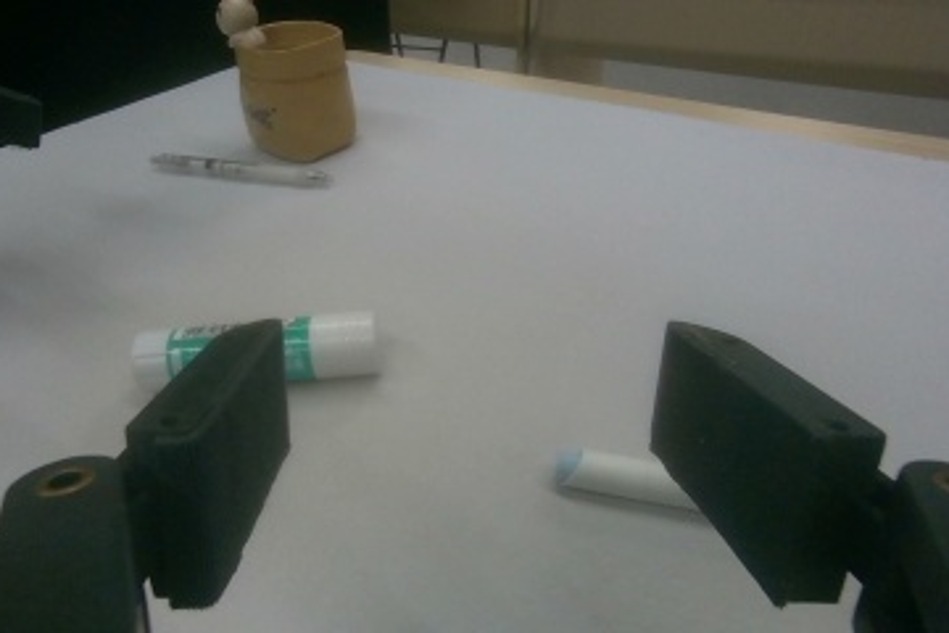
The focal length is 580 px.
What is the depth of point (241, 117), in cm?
49.5
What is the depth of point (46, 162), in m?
0.439
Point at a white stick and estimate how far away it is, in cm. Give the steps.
Position in the image: (620, 478)
Edges: (624, 500), (632, 456)
Size in pixels = sqrt((632 - 624)**2 + (500 - 456)**2) = 45 px
Actual size ~ 1.4 cm
Distance from the camera = focal length * actual size / size in pixels = 580 * 1.4 / 45 = 18.0 cm
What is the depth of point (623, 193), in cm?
34.8
